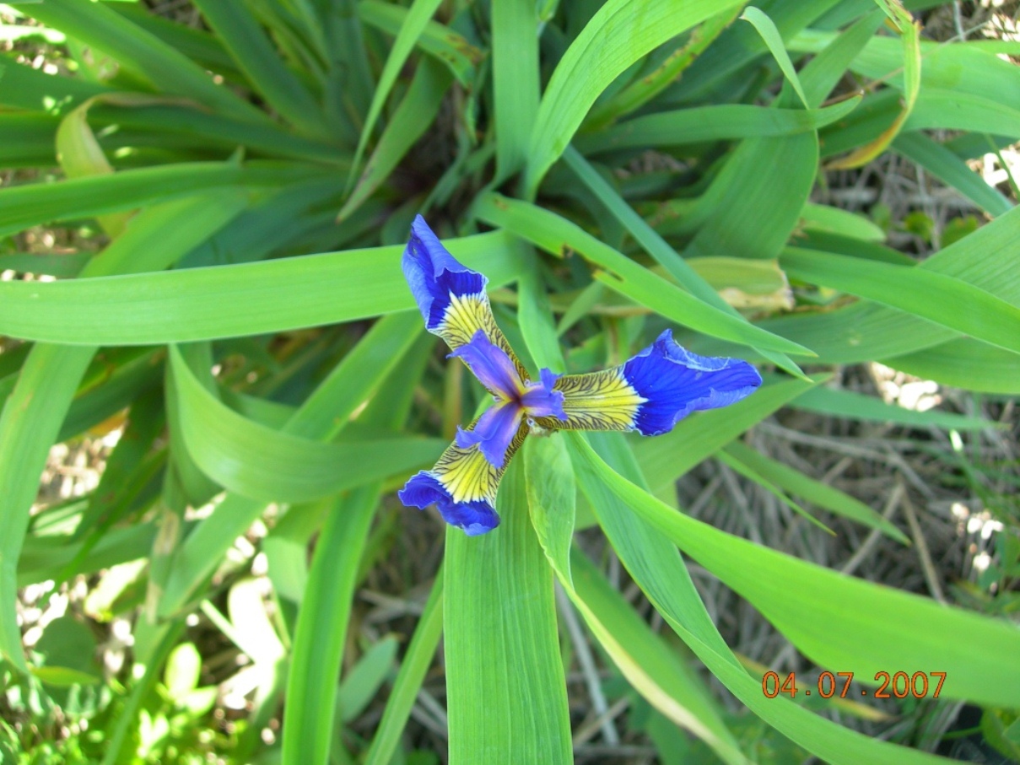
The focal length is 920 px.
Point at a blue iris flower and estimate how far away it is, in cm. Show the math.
Position in the image: (542, 399)
Opposite edges: (450, 356), (750, 393)
Apparent size = √((750 - 450)² + (393 - 356)²) = 302 px
Physical size ≈ 8.3 cm
Distance from the camera = focal length × physical size / apparent size = 920 × 8.3 / 302 = 25.3 cm
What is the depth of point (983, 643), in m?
0.188
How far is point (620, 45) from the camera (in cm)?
26.5
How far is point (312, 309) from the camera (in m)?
0.283
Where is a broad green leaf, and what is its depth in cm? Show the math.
Position in the image: (624, 271)
Opposite edges: (477, 200), (808, 353)
Apparent size = √((808 - 477)² + (353 - 200)²) = 365 px
Physical size ≈ 12.0 cm
Distance from the camera = focal length × physical size / apparent size = 920 × 12.0 / 365 = 30.2 cm
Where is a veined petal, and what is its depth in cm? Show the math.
Position in the image: (653, 390)
Opposite edges: (538, 422), (757, 370)
Apparent size = √((757 - 538)² + (422 - 370)²) = 225 px
Physical size ≈ 6.0 cm
Distance from the camera = focal length × physical size / apparent size = 920 × 6.0 / 225 = 24.5 cm
